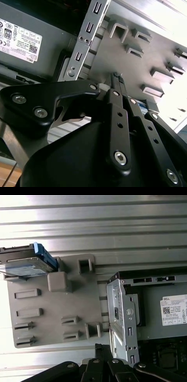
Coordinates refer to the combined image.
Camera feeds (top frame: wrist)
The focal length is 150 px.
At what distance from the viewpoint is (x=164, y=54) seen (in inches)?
13.54

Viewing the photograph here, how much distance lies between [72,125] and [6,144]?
0.373 m

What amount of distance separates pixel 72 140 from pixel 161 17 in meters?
0.335

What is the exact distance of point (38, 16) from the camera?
0.637ft

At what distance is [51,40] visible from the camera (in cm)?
20.2

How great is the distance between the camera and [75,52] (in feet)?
0.630

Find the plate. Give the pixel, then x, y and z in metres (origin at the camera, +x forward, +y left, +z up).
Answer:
[134,58], at (0.356, -0.097, 0.082)

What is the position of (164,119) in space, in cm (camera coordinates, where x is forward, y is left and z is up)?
(45.3, -21.6, -8.0)

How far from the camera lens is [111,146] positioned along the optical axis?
6.7cm

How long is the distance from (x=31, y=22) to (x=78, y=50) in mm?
67

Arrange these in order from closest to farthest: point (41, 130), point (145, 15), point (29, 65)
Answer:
point (41, 130)
point (29, 65)
point (145, 15)

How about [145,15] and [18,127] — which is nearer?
[18,127]

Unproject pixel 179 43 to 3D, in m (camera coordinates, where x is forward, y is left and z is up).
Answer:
(0.332, -0.193, 0.112)

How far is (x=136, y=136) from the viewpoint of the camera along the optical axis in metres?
0.093

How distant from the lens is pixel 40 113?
0.077 m

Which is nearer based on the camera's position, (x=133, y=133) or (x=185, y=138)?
(x=133, y=133)

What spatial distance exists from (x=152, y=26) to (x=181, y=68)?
0.120m

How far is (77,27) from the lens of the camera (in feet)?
0.765
